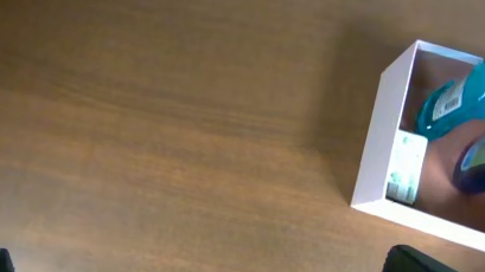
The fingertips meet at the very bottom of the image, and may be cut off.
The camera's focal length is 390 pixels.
### Estimate the left/right move needed to align the gripper with the teal bottle at (471, 97). No need to be exact. Say it as you would aloud.
right: two hundred sixty-nine millimetres

### How far must the jaws travel forward to reach the level of the teal bottle at (471, 97)? No need to be exact. Say it as you would aloud.
two hundred ninety-four millimetres

